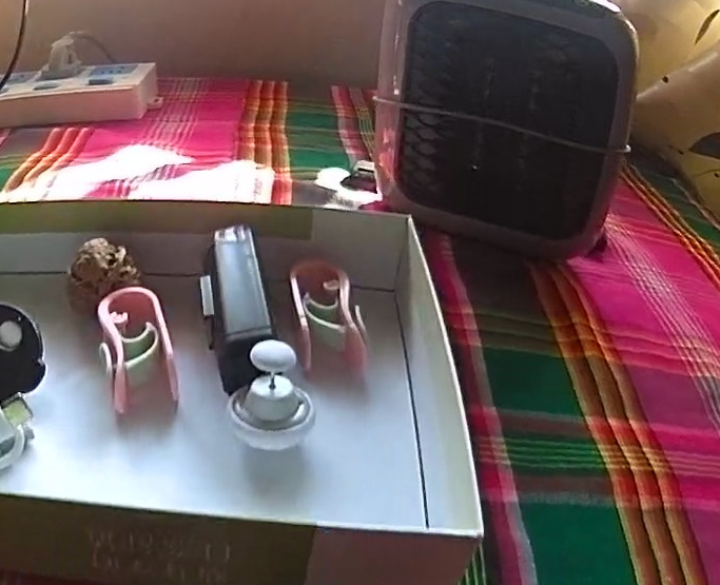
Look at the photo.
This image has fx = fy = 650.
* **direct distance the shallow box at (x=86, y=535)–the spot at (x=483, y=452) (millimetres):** 126
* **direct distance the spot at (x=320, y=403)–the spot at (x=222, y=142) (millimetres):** 241
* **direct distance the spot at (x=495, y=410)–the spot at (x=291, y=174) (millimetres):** 195
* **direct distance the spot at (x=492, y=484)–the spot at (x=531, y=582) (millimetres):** 36
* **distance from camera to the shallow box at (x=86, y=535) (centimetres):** 12.5
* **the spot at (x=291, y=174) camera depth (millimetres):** 362
